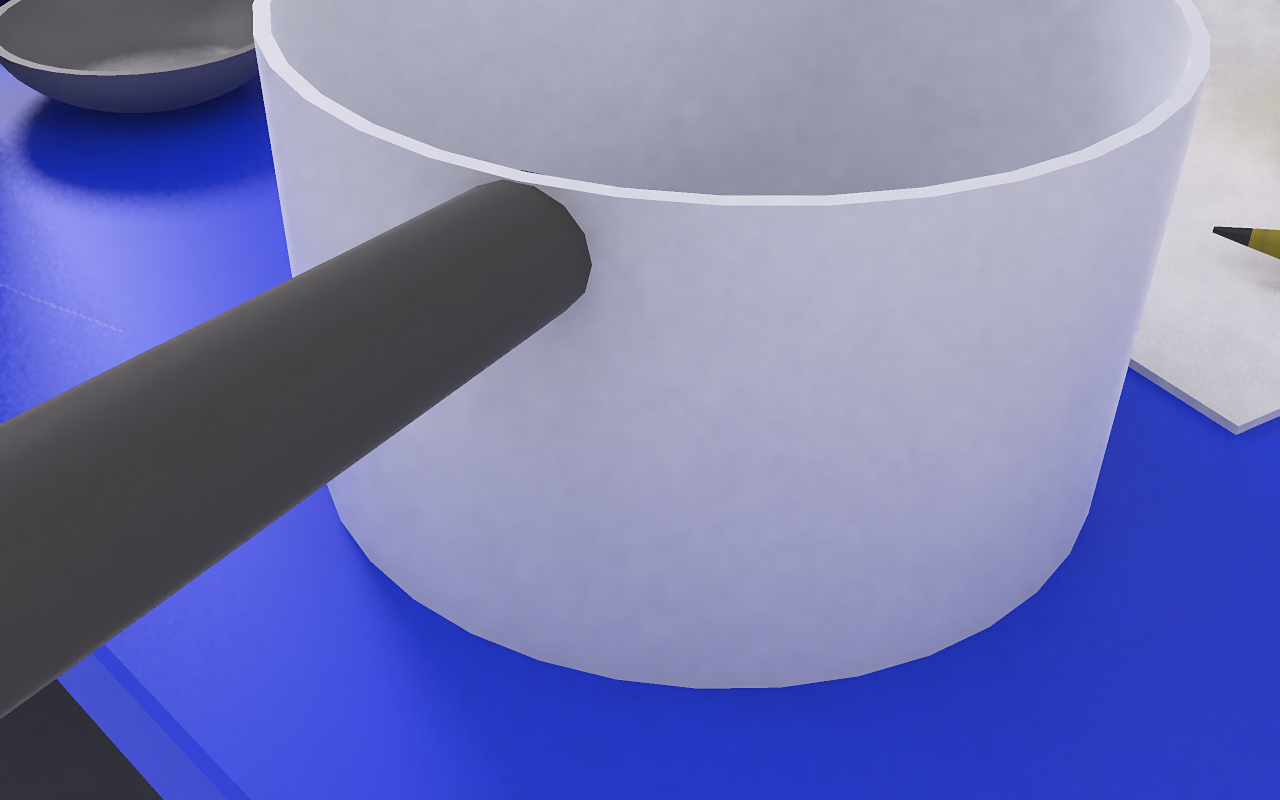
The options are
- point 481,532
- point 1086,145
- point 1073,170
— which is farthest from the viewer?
point 1086,145

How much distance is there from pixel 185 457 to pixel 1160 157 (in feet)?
0.541

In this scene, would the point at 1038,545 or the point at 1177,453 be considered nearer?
the point at 1038,545

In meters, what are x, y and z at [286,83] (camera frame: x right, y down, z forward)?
(-0.056, -0.050, 0.242)

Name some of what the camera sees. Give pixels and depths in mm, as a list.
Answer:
- pot (687, 346): 224 mm

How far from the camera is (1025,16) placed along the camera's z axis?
32.9 cm

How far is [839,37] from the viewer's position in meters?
0.362

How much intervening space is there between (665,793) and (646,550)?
0.128ft

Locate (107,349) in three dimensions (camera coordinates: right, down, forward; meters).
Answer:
(-0.122, -0.012, 0.351)

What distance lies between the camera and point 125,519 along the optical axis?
133mm

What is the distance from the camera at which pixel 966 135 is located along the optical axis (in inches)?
13.90

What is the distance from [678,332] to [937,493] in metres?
0.056

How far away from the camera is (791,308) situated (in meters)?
0.220

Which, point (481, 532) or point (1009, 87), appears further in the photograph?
point (1009, 87)

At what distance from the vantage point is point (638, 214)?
212 mm

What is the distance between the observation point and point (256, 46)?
257 mm

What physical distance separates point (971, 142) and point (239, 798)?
0.216 meters

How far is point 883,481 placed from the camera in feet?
0.796
